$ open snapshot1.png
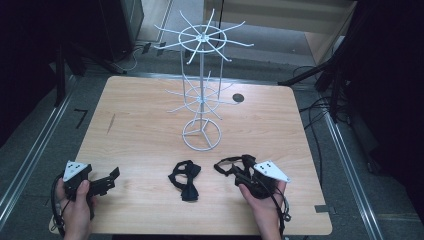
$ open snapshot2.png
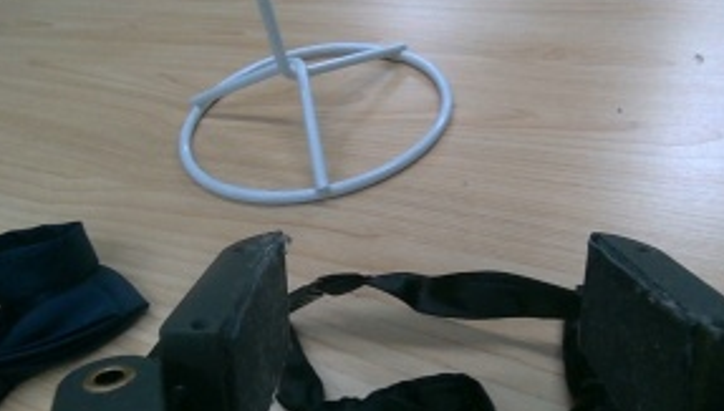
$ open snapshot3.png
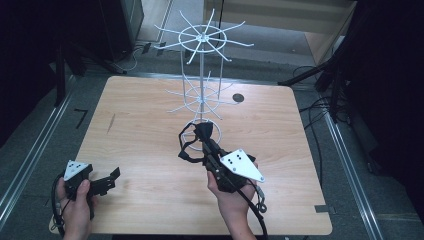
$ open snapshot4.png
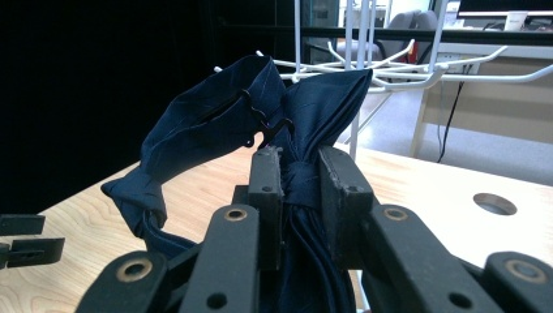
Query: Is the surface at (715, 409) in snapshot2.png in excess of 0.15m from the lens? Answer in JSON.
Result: {"answer": false}
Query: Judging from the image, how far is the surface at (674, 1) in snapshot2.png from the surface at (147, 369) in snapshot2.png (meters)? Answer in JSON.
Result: {"answer_m": 0.354}
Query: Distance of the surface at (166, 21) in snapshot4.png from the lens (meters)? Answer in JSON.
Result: {"answer_m": 1.218}
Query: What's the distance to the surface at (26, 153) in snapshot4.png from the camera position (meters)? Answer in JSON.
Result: {"answer_m": 0.919}
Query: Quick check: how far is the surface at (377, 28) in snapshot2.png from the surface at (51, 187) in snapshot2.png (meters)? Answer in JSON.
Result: {"answer_m": 0.203}
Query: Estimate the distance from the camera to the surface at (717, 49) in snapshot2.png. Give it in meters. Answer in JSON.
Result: {"answer_m": 0.272}
